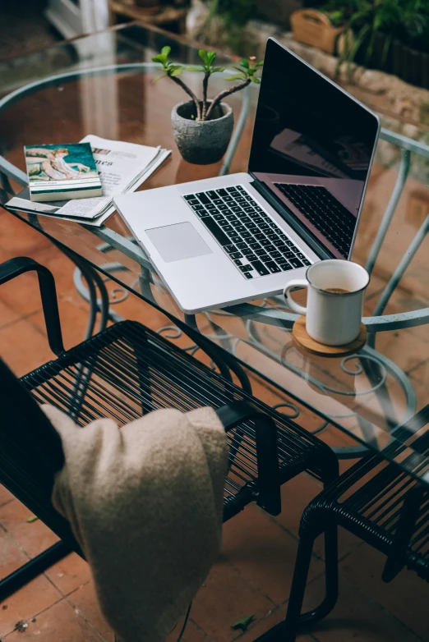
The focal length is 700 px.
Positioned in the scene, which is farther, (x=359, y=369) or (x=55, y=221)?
(x=55, y=221)

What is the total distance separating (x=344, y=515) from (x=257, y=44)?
3.21 metres

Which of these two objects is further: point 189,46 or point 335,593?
point 189,46

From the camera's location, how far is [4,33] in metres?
4.77

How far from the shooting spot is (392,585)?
63.9 inches

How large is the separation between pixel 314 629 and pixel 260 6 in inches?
137

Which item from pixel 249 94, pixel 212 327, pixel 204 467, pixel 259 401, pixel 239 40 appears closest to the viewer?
pixel 204 467

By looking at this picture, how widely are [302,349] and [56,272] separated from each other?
1.57 metres

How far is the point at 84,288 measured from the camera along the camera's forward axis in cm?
235

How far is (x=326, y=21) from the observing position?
349cm

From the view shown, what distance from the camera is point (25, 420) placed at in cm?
90

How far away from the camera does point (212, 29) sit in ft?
13.0

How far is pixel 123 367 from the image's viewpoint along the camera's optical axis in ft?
4.96

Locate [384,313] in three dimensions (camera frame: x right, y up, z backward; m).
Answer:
(0.32, 0.01, -1.32)

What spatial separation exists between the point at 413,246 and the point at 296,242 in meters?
0.38

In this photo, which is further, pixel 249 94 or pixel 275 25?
pixel 275 25

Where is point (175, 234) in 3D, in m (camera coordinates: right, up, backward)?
(-0.08, 0.17, -1.39)

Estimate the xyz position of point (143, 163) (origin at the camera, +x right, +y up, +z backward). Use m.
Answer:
(-0.17, 0.37, -1.66)

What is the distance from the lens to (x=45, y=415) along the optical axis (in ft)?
3.08

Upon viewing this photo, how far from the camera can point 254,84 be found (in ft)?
6.98

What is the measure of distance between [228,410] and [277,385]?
0.29 feet

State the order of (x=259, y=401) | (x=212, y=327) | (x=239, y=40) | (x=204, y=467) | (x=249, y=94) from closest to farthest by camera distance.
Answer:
(x=204, y=467), (x=212, y=327), (x=259, y=401), (x=249, y=94), (x=239, y=40)

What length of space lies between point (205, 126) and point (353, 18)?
6.97 ft
